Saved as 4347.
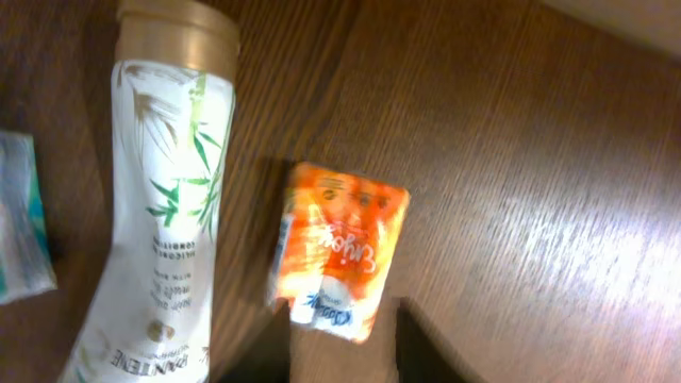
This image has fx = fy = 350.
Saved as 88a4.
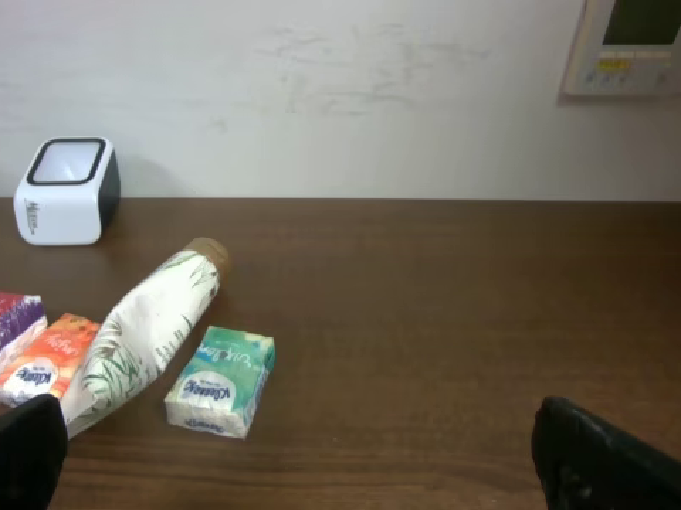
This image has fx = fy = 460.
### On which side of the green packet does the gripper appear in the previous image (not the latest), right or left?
right

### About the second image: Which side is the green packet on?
left

